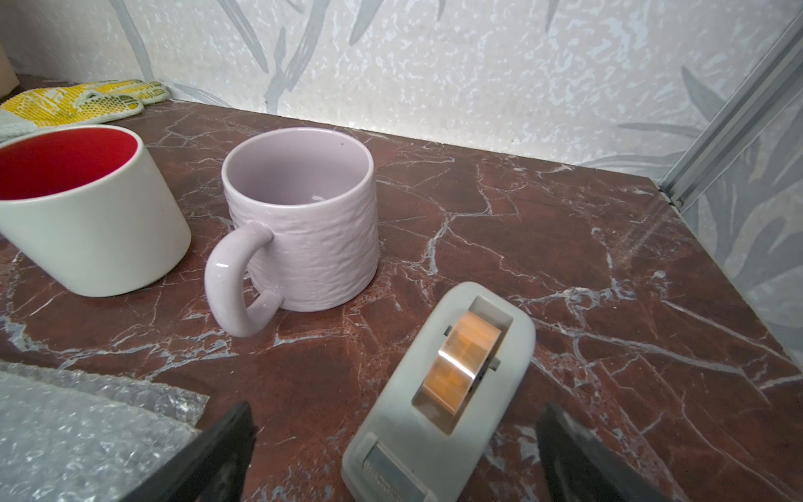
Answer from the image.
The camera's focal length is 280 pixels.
- How far is the bubble wrap near (82, 445) from the end effector fingertips?
[a] 0.084 meters [b] 0.767 meters [c] 0.368 meters [d] 0.176 meters
- d
- How far is the lilac mug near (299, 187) from the end effector fingertips?
[a] 0.373 meters [b] 0.179 meters
- b
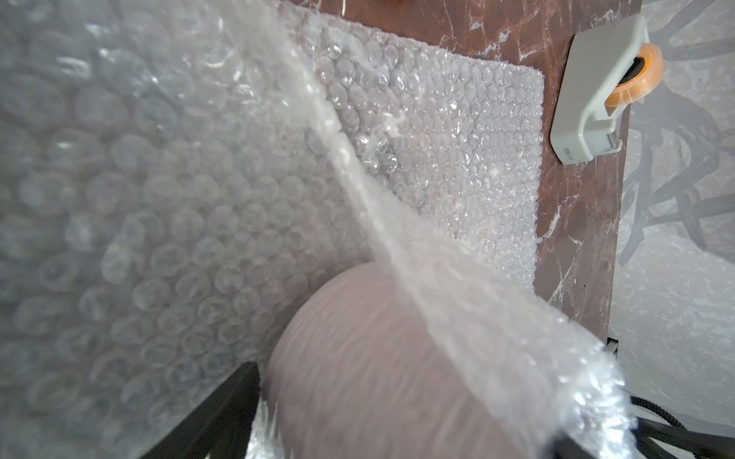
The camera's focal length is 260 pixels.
- How far is the bubble wrap near (192, 198) from the end effector fingertips?
[a] 0.342 meters [b] 0.215 meters [c] 0.135 meters [d] 0.085 meters
- d
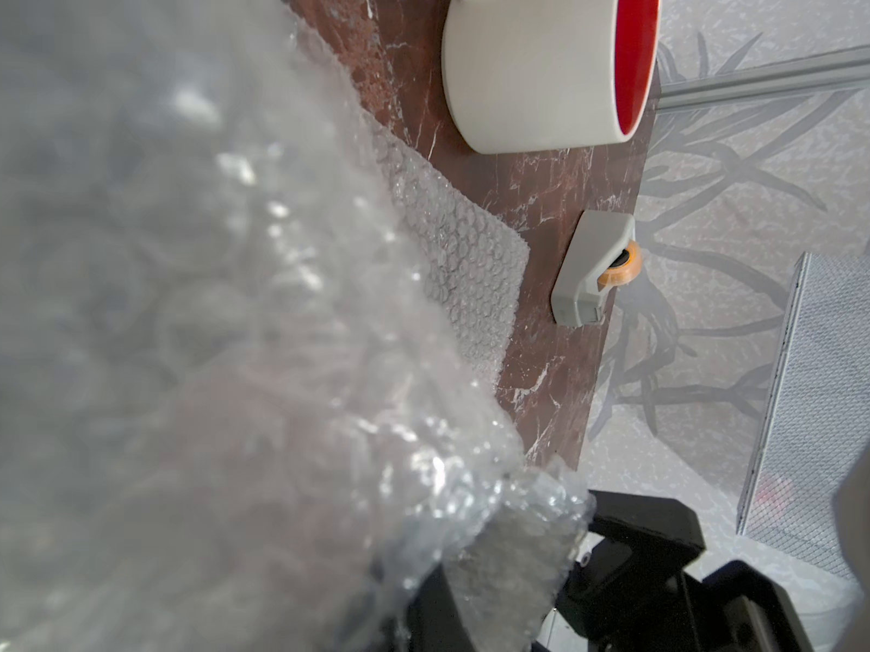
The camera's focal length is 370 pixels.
- How far is the mug from the end effector fingertips?
[a] 0.174 meters [b] 0.082 meters
- a
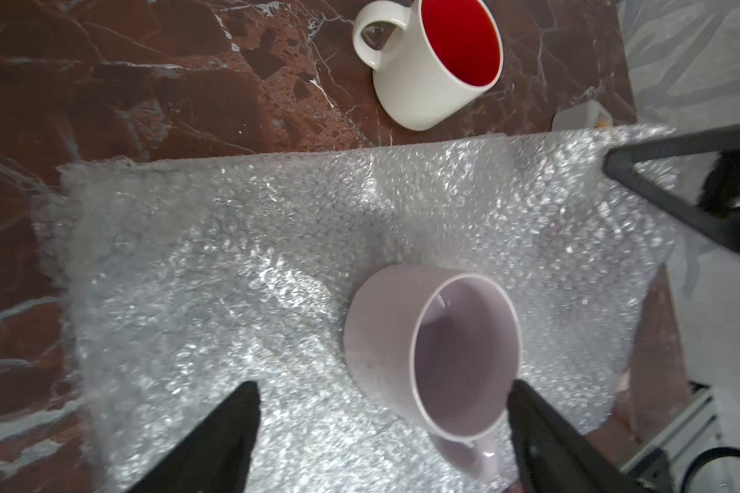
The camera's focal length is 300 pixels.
- How far is the bubble wrap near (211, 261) from the end effector fingertips?
[a] 0.270 meters [b] 0.157 meters
- b
